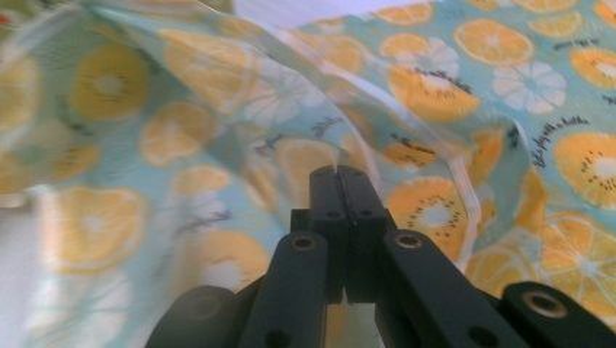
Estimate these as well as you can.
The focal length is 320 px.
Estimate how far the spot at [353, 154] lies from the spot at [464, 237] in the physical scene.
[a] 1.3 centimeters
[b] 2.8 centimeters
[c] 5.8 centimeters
[c]
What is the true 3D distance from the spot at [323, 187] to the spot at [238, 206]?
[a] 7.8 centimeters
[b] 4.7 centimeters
[a]
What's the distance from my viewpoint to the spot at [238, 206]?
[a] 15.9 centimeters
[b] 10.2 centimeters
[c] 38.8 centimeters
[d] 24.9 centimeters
[a]
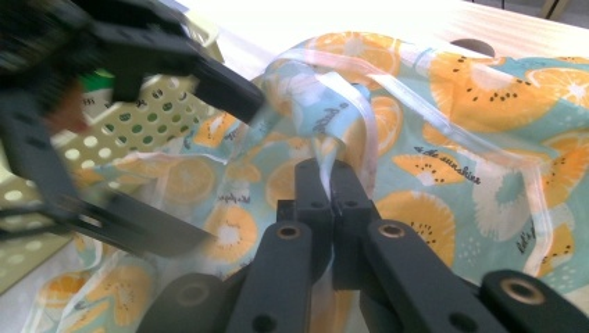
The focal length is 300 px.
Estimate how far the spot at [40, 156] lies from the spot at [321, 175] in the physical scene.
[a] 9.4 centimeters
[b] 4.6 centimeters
[a]
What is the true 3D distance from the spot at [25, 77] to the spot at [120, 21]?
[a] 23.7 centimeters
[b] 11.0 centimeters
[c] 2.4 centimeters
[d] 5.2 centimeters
[d]
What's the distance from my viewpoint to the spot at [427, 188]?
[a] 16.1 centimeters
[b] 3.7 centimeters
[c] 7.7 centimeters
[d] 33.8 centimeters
[a]
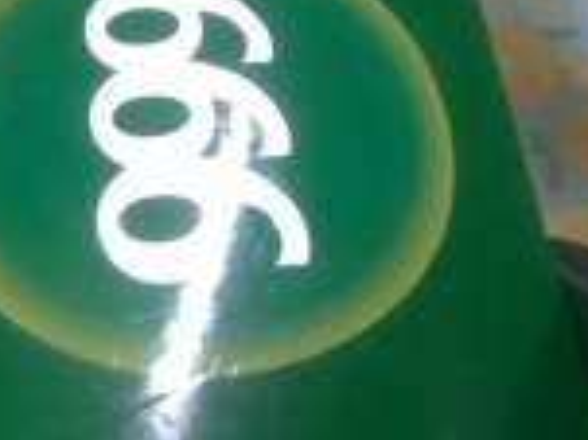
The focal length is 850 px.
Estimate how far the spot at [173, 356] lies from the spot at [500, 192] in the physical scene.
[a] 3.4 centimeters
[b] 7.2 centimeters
[a]
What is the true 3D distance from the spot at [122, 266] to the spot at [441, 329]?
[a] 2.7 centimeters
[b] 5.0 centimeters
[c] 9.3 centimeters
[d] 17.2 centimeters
[a]
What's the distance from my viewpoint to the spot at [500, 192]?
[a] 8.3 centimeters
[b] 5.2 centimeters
[a]
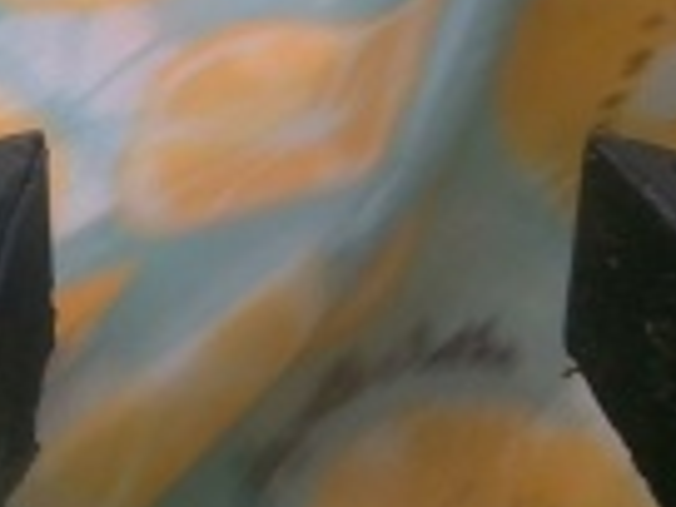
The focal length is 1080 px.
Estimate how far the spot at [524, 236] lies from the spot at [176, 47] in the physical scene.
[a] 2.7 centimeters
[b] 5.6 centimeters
[b]
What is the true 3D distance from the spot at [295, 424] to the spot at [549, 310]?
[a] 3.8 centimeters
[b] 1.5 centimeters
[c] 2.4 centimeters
[a]
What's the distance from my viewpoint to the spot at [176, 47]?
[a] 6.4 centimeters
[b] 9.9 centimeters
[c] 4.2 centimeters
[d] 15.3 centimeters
[d]
